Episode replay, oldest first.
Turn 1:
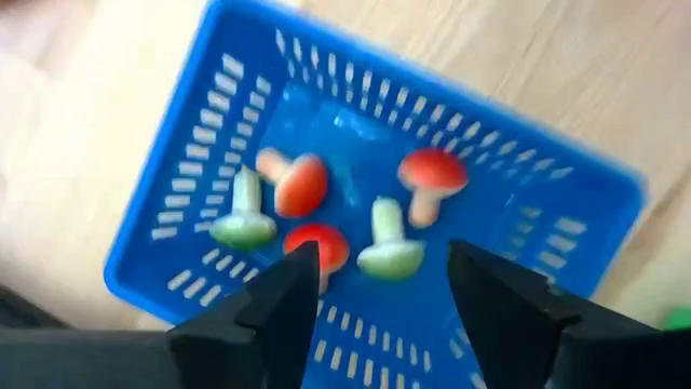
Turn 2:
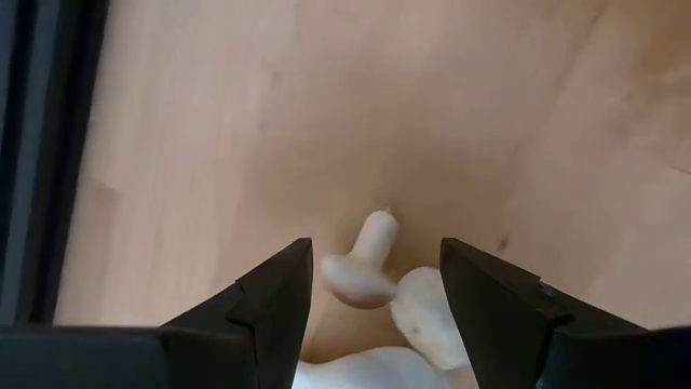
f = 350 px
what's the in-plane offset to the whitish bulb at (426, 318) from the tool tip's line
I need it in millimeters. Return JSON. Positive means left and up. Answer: {"left_mm": -17, "up_mm": -25}
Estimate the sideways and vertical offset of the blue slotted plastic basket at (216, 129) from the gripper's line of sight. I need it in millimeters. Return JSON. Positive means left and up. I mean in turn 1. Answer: {"left_mm": 62, "up_mm": 34}
